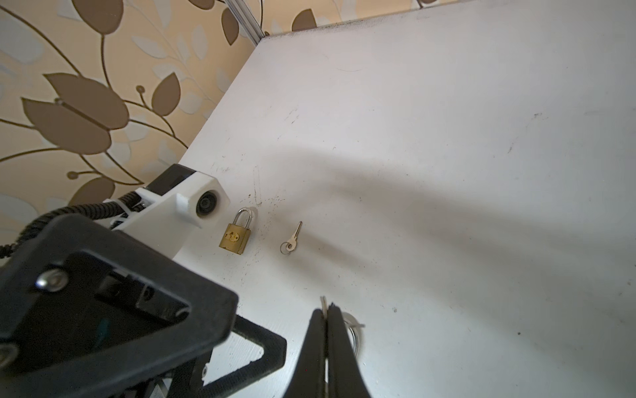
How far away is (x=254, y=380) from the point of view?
0.464ft

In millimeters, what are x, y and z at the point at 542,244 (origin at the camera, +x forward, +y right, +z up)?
(210, 204, -45)

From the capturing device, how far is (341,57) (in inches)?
18.63

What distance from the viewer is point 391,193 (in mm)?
296

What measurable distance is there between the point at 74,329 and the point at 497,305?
0.284m

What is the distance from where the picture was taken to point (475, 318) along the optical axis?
20.8cm

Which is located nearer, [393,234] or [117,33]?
[393,234]

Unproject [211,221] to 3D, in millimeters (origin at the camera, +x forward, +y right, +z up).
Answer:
(183, -94, -22)

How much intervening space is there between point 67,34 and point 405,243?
2.361 feet

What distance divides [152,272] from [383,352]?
0.743 feet

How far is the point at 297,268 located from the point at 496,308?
22.1cm

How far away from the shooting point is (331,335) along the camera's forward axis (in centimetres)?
7.5

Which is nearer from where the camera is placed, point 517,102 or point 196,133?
point 517,102

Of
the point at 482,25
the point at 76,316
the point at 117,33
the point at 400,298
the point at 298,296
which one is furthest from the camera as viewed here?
the point at 117,33

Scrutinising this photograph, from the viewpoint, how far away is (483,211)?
24.2cm

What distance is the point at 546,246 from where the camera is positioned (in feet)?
0.683

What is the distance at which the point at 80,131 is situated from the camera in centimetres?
48.4
